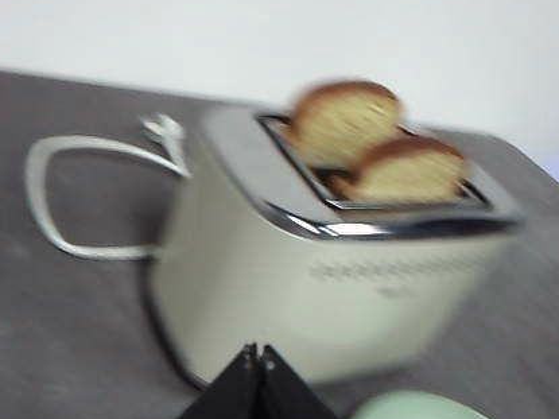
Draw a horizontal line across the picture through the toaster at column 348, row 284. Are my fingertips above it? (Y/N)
N.
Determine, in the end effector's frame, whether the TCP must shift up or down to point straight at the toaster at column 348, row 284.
The gripper should go down.
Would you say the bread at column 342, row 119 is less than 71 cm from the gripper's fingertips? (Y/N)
Y
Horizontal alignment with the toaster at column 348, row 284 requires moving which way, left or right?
I'd say right.
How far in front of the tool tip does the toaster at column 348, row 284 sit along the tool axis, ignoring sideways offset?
The toaster at column 348, row 284 is 25.5 cm ahead.
